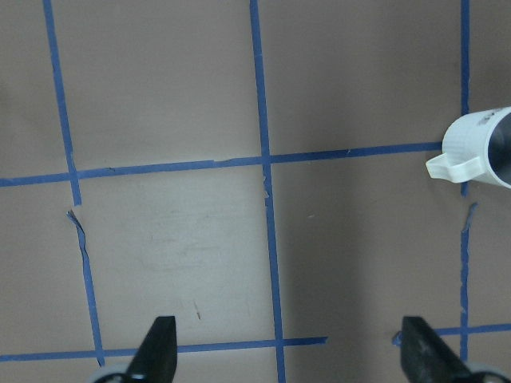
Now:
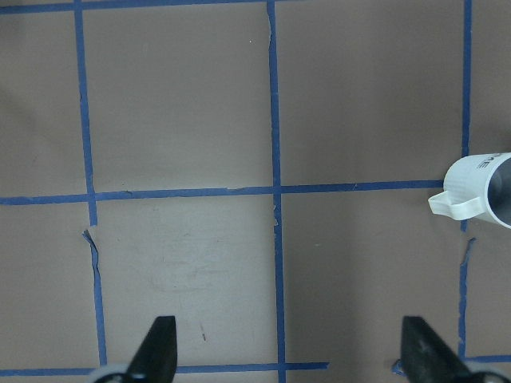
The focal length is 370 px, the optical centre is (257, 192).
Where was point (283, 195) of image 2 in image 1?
[272, 165]
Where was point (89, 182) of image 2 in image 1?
[69, 160]
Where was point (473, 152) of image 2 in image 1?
[472, 109]
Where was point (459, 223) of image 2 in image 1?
[459, 186]
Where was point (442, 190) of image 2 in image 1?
[441, 152]
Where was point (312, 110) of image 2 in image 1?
[300, 73]
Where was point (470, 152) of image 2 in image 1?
[470, 110]
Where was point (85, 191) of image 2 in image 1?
[66, 170]
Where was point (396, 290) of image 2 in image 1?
[395, 259]
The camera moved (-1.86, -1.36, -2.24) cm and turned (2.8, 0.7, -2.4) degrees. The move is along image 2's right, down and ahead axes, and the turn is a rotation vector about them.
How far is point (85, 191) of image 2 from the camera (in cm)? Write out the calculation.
Match in image 1: (66, 170)
Lens distortion: small
With the camera's turn undone = (66, 170) rotated by (-2.8, -0.7, 2.4) degrees = (61, 180)
Parallax in x = 61 − 85 = -24 px
Pixels from centre = 61 − 257 = -196 px
Depth = (focal length × move right − pixels from centre × move ahead) / parallax = (370 × (-1.86) − (-196) × (-2.24)) / (-24) = (-688.2 − 439.04) / (-24) = -1127.24 / (-24) = 47.0 cm
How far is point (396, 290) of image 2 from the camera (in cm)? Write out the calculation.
Match in image 1: (395, 259)
Lens distortion: small
With the camera's turn undone = (395, 259) rotated by (-2.8, -0.7, 2.4) degrees = (388, 283)
Parallax in x = 388 − 396 = -8 px, too small to triangulate
Depth ≈ 48.6 cm
